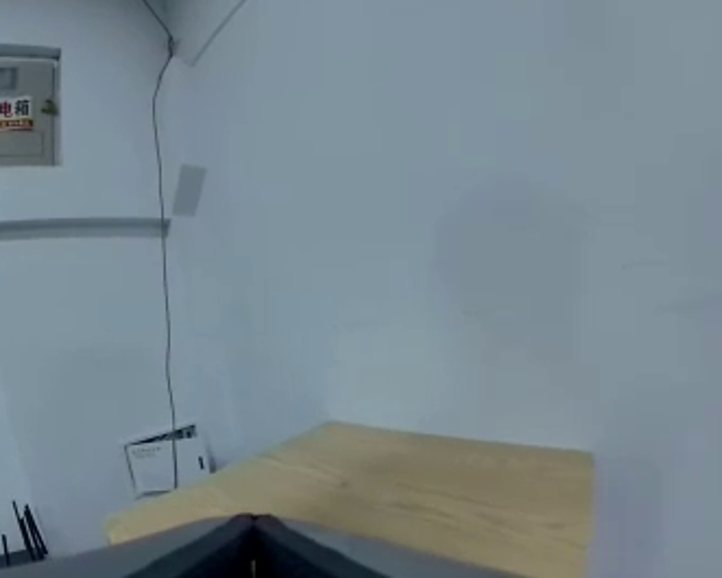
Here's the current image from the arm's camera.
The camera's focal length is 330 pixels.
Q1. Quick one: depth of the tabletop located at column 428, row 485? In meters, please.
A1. 0.469 meters from the camera.

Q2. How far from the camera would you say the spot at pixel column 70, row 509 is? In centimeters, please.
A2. Around 60.0 centimeters.

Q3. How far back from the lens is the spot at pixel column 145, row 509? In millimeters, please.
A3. It's about 379 millimeters away.

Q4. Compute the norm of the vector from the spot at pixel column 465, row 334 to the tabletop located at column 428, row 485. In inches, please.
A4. ~11.2 inches

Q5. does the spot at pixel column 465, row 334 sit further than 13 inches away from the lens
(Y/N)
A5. Y

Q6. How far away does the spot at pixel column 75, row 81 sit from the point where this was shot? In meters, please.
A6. Maybe 0.849 meters.

